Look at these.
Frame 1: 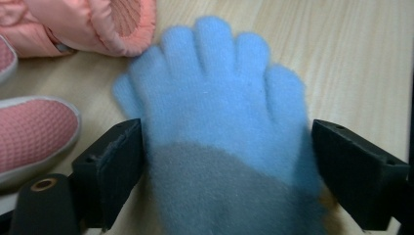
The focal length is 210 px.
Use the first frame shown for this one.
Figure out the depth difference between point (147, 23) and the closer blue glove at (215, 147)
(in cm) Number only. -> 2.4
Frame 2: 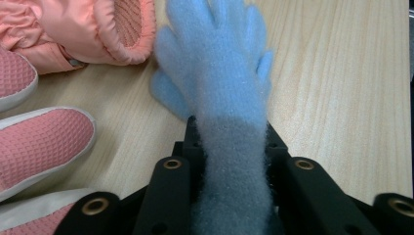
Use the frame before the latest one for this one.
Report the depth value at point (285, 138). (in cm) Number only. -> 9.2
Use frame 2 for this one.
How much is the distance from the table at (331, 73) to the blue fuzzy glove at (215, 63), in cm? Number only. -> 8.6
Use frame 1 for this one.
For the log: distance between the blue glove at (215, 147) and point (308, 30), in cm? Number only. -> 10.7
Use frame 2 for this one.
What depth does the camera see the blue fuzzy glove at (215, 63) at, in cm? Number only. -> 8.5
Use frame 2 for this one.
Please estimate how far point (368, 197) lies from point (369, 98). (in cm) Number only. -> 5.7
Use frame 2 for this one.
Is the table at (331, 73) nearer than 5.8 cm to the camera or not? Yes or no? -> No
